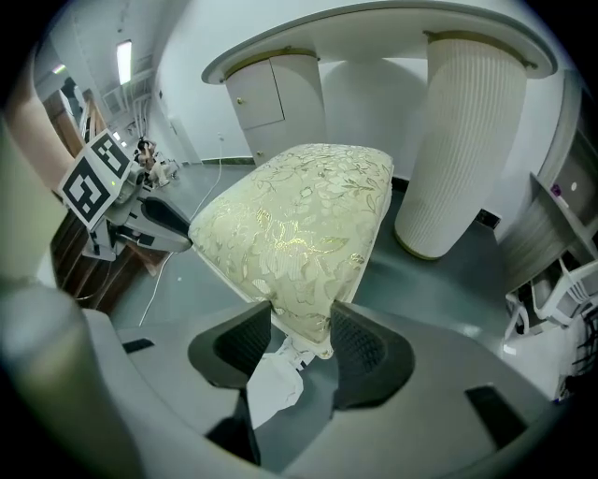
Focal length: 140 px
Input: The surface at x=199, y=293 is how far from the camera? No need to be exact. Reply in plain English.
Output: Somewhere near 53 cm.
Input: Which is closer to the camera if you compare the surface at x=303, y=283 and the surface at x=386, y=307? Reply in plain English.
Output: The surface at x=303, y=283, it seems.
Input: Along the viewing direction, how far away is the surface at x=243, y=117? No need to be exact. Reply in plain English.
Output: About 45 cm from the camera.
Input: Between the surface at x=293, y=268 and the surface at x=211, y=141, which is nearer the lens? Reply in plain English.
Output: Closer: the surface at x=293, y=268
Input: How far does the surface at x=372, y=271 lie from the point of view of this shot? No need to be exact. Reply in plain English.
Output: That's 48 cm.
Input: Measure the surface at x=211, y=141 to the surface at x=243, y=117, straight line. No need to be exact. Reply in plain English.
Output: The distance is about 171 cm.
